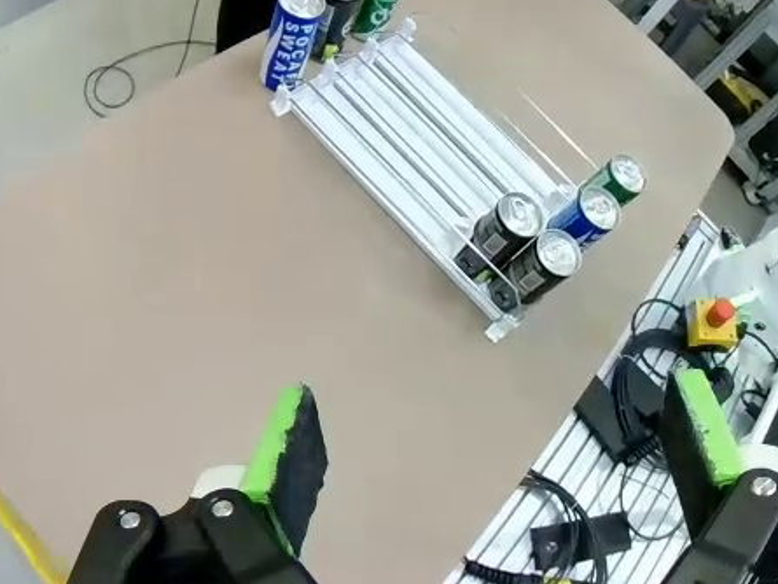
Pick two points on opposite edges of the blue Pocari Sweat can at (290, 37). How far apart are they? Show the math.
True size ≈ 4.9 cm
Endpoints: (270, 31), (312, 45)
Size in pixels = √((312 - 270)² + (45 - 31)²) = 44 px
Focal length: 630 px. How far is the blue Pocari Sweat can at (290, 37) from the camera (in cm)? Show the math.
Distance = focal length × true size / size in pixels = 630 × 4.9 / 44 = 70.2 cm
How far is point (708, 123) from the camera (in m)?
1.076
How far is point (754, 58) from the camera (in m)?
2.749
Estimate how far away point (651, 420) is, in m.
0.886
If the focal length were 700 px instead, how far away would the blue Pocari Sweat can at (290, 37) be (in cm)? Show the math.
Distance = focal length × true size / size in pixels = 700 × 4.9 / 44 = 78.0 cm
